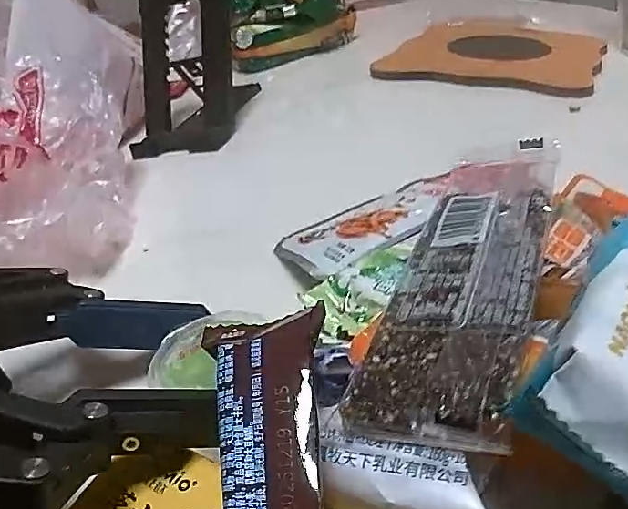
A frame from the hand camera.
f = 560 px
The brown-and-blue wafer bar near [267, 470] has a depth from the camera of 0.11 metres.
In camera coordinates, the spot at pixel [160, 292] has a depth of 0.27 metres.
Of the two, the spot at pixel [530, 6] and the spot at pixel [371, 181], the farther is the spot at pixel [530, 6].
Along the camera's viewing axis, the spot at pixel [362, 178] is 0.32 metres out.
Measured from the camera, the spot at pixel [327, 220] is 0.29 metres away.
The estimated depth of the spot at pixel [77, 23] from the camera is 0.40 metres.
